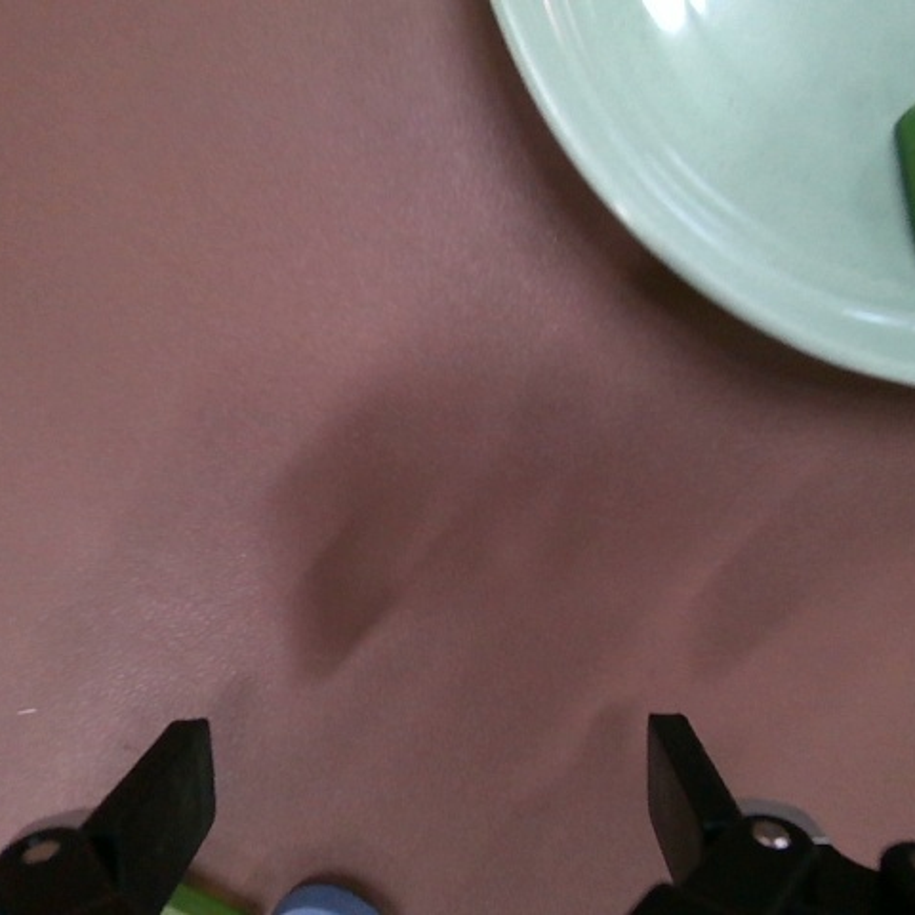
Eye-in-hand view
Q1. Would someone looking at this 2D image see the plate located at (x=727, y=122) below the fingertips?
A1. No.

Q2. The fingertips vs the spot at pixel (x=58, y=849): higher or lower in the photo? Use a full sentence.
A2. In the photo, the fingertips appear higher than the spot at pixel (x=58, y=849).

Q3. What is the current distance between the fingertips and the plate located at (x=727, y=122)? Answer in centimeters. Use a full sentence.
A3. The Euclidean distance from the gripper fingertips to the plate is 14.1 centimetres.

